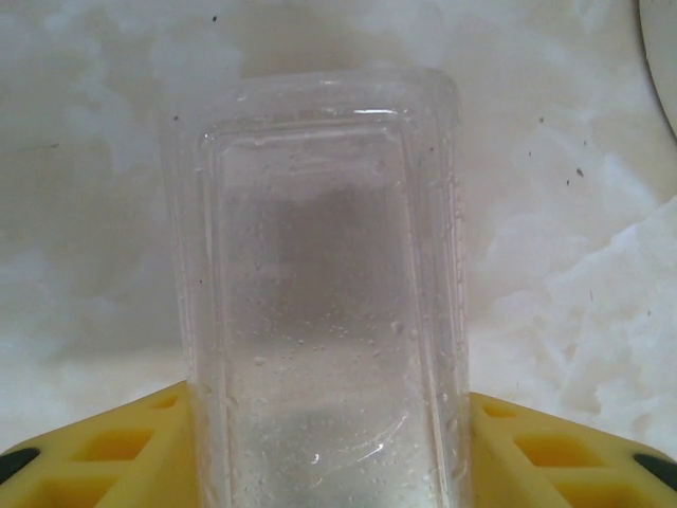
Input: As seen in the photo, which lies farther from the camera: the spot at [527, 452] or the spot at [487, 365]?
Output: spot at [487, 365]
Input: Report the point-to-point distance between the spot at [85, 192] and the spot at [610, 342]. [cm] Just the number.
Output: 17.5
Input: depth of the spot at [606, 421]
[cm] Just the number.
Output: 13.7
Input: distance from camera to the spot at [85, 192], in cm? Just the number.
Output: 12.4
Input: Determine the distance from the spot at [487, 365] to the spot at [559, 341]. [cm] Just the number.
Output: 2.6
